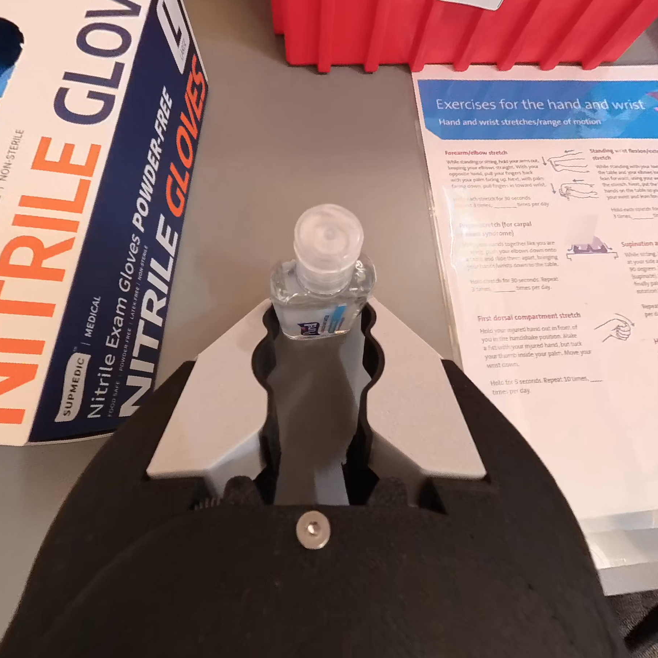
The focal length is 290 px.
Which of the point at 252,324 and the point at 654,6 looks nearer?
the point at 252,324

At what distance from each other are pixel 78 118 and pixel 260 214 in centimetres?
8.4

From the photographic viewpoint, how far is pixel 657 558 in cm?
14.1

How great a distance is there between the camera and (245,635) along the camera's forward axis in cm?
4.0

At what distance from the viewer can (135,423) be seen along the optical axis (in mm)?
73

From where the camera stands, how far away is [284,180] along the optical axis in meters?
0.176

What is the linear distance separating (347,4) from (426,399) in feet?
0.723

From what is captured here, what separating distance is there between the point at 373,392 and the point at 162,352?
11.6 cm

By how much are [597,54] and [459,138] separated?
0.118m

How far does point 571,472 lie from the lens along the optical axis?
0.147m

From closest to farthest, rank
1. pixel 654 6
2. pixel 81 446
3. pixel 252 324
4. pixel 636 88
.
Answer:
pixel 252 324 < pixel 81 446 < pixel 654 6 < pixel 636 88

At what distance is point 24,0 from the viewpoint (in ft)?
0.368

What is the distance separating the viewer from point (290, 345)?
0.152 metres

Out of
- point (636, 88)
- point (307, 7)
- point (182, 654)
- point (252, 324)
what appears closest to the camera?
point (182, 654)

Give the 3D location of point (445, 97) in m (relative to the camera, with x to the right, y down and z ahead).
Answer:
(0.078, -0.158, 0.200)

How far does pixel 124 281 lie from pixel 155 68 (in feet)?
0.317

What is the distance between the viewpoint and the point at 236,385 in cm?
8.4

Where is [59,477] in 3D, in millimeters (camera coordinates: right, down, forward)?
(-122, 67, 130)

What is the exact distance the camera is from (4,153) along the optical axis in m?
0.096

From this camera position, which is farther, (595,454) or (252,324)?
(595,454)

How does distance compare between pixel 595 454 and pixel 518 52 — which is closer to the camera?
pixel 595 454

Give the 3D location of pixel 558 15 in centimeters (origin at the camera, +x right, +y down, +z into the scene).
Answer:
(14.1, -19.4, 18.2)

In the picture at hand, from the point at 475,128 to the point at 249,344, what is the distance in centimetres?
20.8
